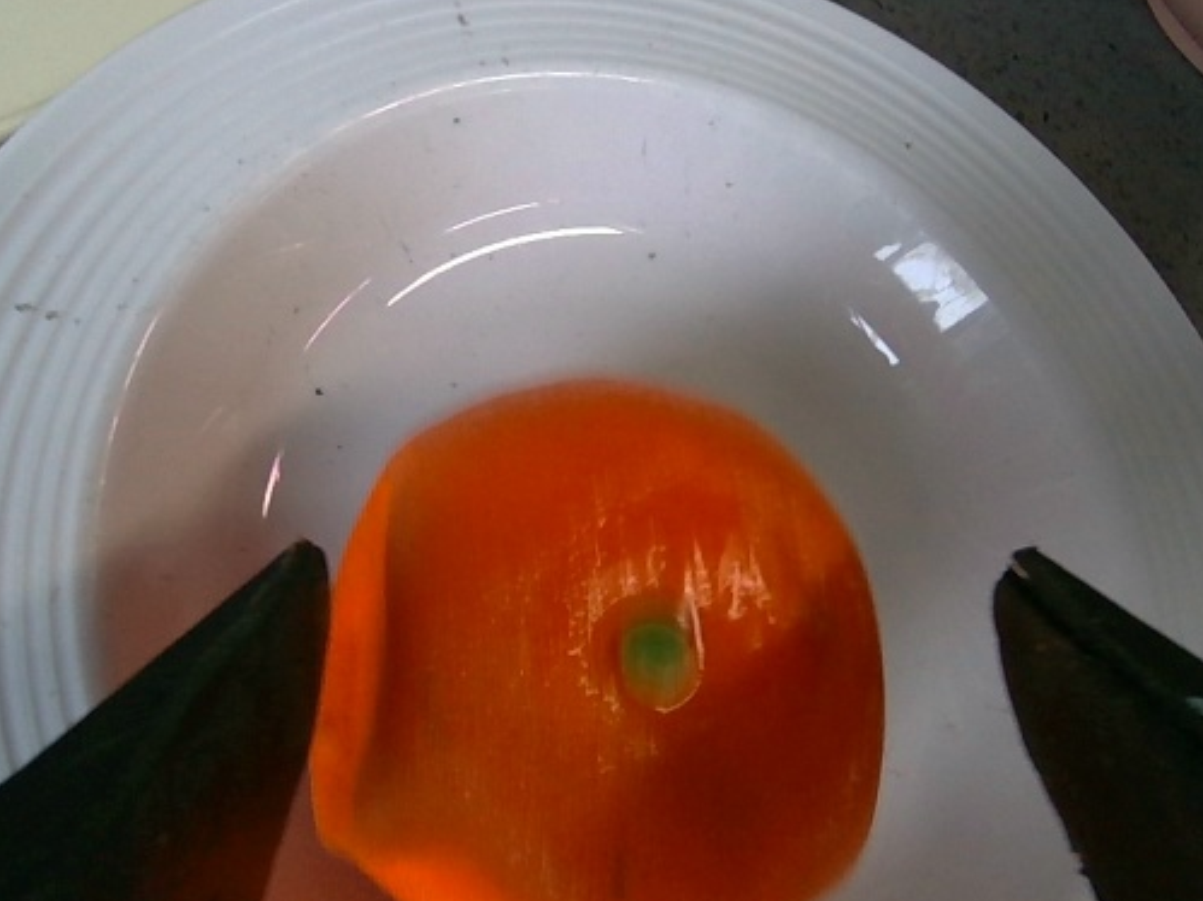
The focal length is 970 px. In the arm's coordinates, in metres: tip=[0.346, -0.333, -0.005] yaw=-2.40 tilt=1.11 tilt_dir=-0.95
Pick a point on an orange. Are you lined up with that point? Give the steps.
Orange: at (603, 709)
Going straight down, the gripper lands at: (645, 582)
Offset right in the image ~ -0.004 m
Offset up in the image ~ -0.013 m
Image right, in the arm's axes = (cos(yaw), sin(yaw)) = (cos(-2.40), sin(-2.40)) = (-0.737, -0.675)
Image up, in the arm's axes = (-sin(yaw), cos(yaw)) = (0.675, -0.737)
Move = offset right * image right + offset up * image up = -0.004 * (-0.737, -0.675) + (-0.013) * (0.675, -0.737) = (-0.006, 0.012) m
New position = tip + move = (0.346, -0.333) + (-0.006, 0.012) = (0.340, -0.321) m
Length of the move = sqrt((-0.006)**2 + 0.012**2) = 0.013 m
Lined up (within 0.02 m)? 0.013 < 0.02, so yes
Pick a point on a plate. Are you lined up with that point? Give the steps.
Plate: at (415, 177)
Going straight down, the gripper lands at: (645, 582)
Offset right in the image ~ -0.028 m
Offset up in the image ~ 0.081 m
Image right, in the arm's axes = (cos(yaw), sin(yaw)) = (cos(-2.40), sin(-2.40)) = (-0.737, -0.675)
Image up, in the arm's axes = (-sin(yaw), cos(yaw)) = (0.675, -0.737)
Move = offset right * image right + offset up * image up = -0.028 * (-0.737, -0.675) + 0.081 * (0.675, -0.737) = (0.075, -0.041) m
New position = tip + move = (0.346, -0.333) + (0.075, -0.041) = (0.421, -0.374) m
Length of the move = sqrt(0.075**2 + (-0.041)**2) = 0.085 m
Lined up (within 0.02 m)? 0.085 >= 0.02, so no
